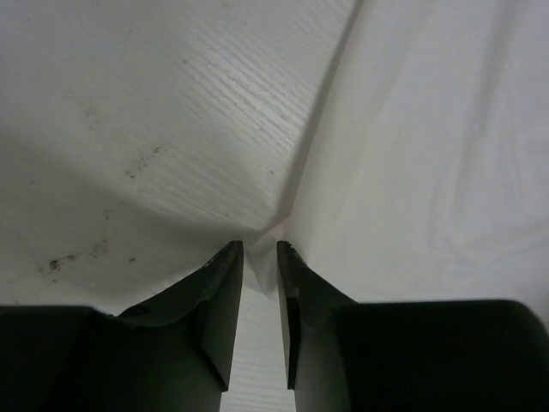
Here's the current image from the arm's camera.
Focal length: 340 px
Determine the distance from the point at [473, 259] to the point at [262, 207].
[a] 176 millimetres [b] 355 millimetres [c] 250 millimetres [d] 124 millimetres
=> a
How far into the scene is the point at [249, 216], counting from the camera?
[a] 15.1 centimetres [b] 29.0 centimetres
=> a
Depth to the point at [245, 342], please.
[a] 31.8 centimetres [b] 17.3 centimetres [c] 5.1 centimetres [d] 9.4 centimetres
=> b
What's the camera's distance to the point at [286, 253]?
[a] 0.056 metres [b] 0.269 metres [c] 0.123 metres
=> c
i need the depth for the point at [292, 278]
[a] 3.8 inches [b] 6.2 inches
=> a
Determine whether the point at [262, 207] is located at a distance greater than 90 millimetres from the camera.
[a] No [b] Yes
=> b
